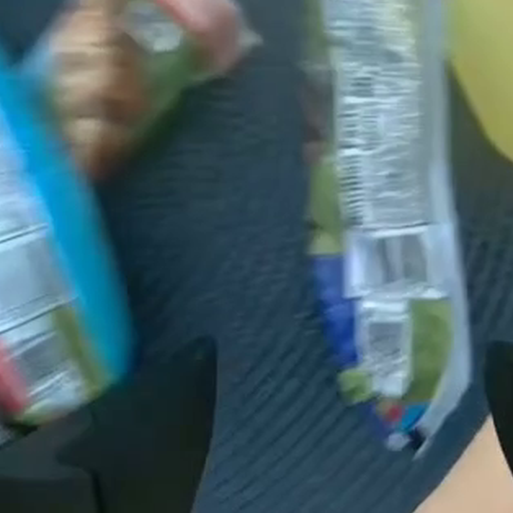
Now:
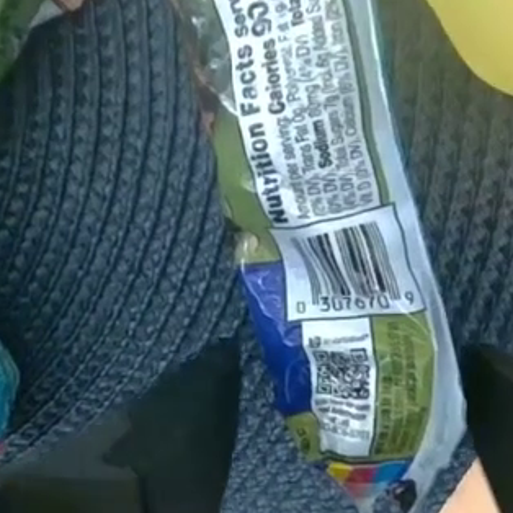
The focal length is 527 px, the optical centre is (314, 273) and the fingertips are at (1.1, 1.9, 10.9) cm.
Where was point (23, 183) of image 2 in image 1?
[168, 197]
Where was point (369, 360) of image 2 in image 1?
[404, 330]
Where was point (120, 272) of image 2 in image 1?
[226, 265]
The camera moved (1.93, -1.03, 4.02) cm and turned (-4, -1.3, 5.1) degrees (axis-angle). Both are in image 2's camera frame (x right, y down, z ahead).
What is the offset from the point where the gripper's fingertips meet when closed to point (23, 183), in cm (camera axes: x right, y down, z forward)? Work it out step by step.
Same point in image 1: (168, 197)
Lens distortion: small
Without the rotation = (168, 197) rotated by (4, 1.3, -5.1) degrees = (171, 173)
Shift in x = 171 - 23 = 148 px
Pixels from centre = 171 - 314 = -143 px
Depth = (focal length · move right - pixels from centre · move ahead) / shift = (527 · 1.93 - (-143) · 4.02) / 148 = (1017.11 - (-574.86)) / 148 = 1591.97 / 148 = 10.8 cm
Right of the camera = (x - centre x) · depth / focal length = (23 - 314) · 10.8 / 527 = -6.0 cm
Down from the camera = (y - centre y) · depth / focal length = (183 - 273) · 10.8 / 527 = -1.8 cm
Offset = (right, down, depth) - fingertips = (-6.0, -1.8, 10.8) - (1.1, 1.9, 10.9) = (-7.1, -3.7, -0.1) cm
Between the fingers? no
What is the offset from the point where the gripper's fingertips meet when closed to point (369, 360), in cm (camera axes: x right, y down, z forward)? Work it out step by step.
Same point in image 1: (404, 330)
Lens distortion: small
Without the rotation = (404, 330) rotated by (4, 1.3, -5.1) degrees = (419, 284)
Shift in y = 284 - 360 = -76 px
Pixels from centre = 284 - 273 = 11 px
Depth = (focal length · move down - pixels from centre · move ahead) / shift = (527 · (-1.03) - 11 · 4.02) / (-76) = (-542.81 - 44.22) / (-76) = -587.03 / (-76) = 7.7 cm
Right of the camera = (x - centre x) · depth / focal length = (369 - 314) · 7.7 / 527 = 0.8 cm
Down from the camera = (y - centre y) · depth / focal length = (360 - 273) · 7.7 / 527 = 1.3 cm
Offset = (right, down, depth) - fingertips = (0.8, 1.3, 7.7) - (1.1, 1.9, 10.9) = (-0.3, -0.6, -3.2) cm
Between the fingers? maybe
